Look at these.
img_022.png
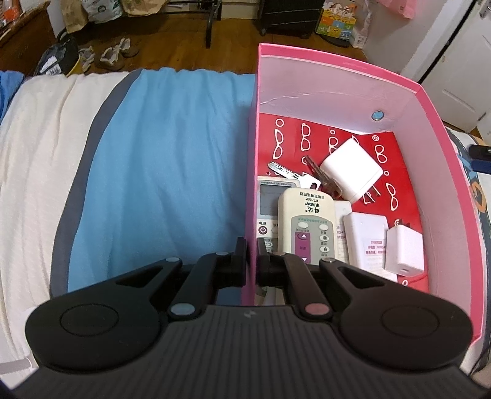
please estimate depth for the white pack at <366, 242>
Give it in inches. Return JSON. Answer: {"answer_in": 7.4}
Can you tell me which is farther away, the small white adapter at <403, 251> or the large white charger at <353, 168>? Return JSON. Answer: {"answer": "large white charger"}
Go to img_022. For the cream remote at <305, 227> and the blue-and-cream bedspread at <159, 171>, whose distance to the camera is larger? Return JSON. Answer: {"answer": "blue-and-cream bedspread"}
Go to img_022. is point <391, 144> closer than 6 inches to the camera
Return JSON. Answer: {"answer": false}
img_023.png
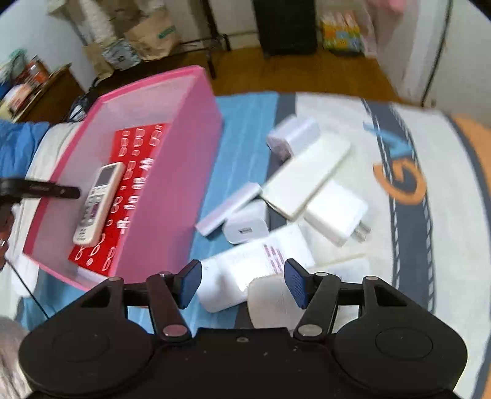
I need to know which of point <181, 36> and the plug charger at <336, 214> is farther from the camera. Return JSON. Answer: {"answer": "point <181, 36>"}
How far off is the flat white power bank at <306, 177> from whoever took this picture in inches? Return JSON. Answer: {"answer_in": 10.0}
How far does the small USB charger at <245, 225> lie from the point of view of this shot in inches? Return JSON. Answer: {"answer_in": 8.8}
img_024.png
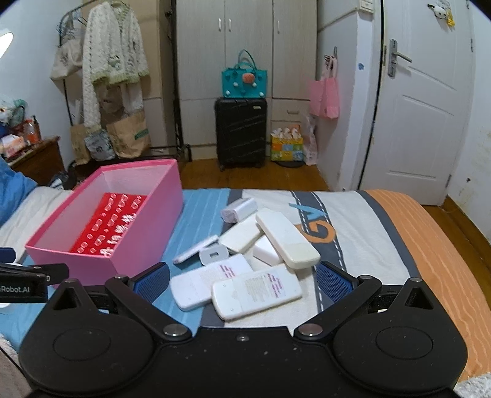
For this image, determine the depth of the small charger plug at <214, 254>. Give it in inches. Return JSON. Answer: {"answer_in": 13.1}
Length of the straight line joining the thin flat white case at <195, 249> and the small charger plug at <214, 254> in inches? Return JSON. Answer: {"answer_in": 1.4}
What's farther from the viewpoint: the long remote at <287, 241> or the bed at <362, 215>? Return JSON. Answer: {"answer": "bed"}
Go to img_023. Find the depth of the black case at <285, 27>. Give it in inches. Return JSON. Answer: {"answer_in": 38.6}
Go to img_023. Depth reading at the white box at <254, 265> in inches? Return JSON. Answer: {"answer_in": 8.5}
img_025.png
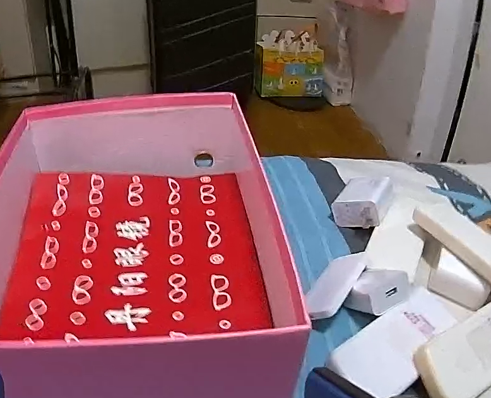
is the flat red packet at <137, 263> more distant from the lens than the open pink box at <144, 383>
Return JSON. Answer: {"answer": true}
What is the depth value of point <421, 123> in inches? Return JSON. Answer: {"answer_in": 55.5}
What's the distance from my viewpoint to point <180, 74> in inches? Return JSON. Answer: {"answer_in": 61.2}
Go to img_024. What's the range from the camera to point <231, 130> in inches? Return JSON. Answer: {"answer_in": 59.1}
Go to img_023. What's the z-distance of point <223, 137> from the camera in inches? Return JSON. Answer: {"answer_in": 13.0}
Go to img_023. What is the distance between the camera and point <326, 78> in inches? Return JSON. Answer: {"answer_in": 40.5}
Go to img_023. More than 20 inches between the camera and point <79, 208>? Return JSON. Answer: {"answer": false}
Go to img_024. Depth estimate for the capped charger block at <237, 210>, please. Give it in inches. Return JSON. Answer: {"answer_in": 16.7}
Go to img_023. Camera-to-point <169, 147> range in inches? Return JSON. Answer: {"answer_in": 8.2}
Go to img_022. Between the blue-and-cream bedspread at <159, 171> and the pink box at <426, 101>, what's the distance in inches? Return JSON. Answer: {"answer_in": 12.4}
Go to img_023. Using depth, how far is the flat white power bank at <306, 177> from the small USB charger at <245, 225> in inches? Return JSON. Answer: {"answer_in": 3.7}
